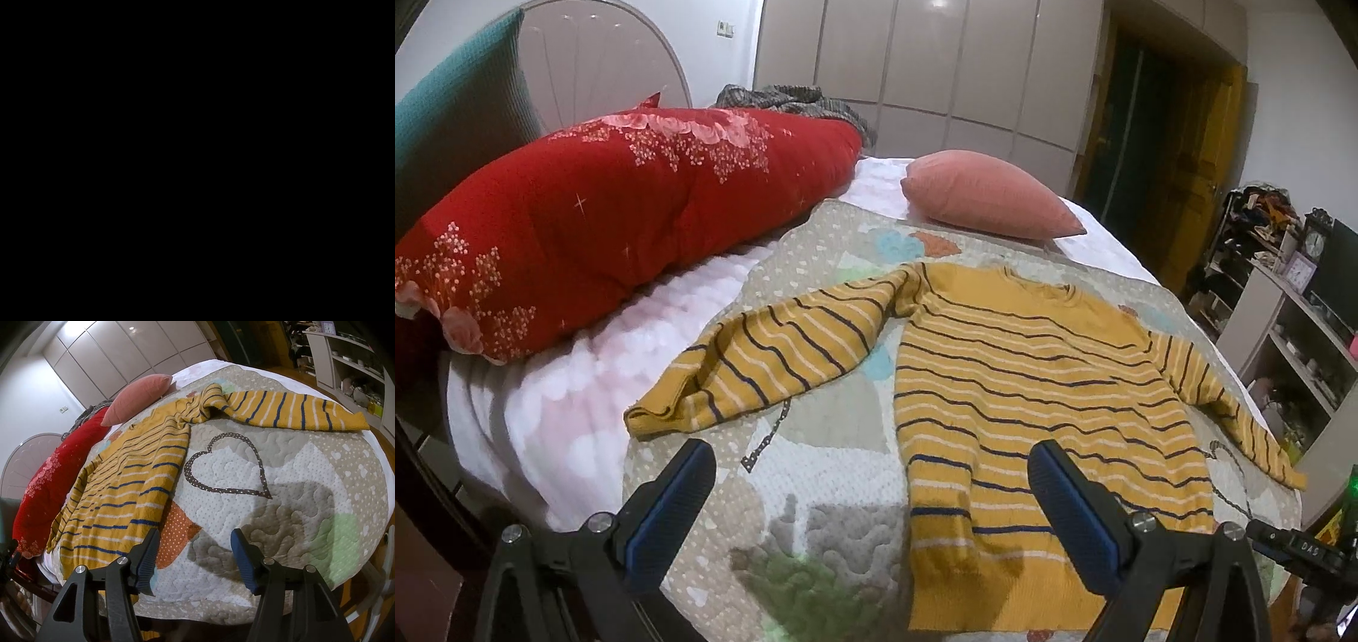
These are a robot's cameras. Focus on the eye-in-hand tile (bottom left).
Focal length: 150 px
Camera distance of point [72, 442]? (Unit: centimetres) 60.5cm.
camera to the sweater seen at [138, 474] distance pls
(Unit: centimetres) 25.5cm.
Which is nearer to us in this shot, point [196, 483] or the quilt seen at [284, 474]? The quilt seen at [284, 474].
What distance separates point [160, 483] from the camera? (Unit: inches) 7.7in.
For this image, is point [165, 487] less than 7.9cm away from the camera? No.
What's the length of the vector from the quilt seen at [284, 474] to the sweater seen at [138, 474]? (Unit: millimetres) 227mm.
